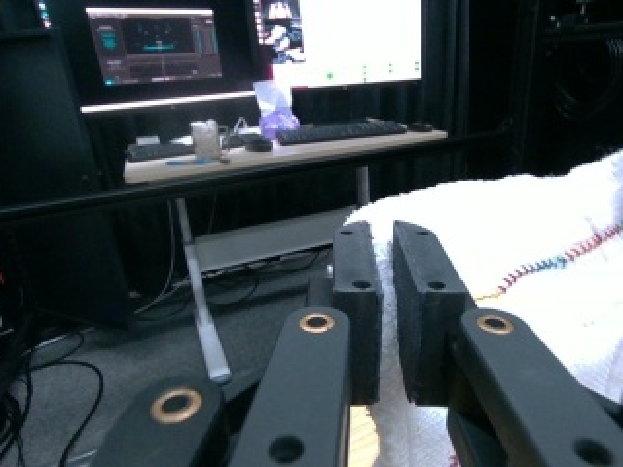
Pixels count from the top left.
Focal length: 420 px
Find out if the spot at pixel (67, 189) is farther than 60 cm from the camera
Write 1 for yes and 0 for no.

1

please estimate depth for the spot at pixel (491, 45)
A rough figure will do.

roughly 127 cm

Which object lies further away from the lens, the spot at pixel (516, 96) or the spot at pixel (277, 76)?

the spot at pixel (277, 76)

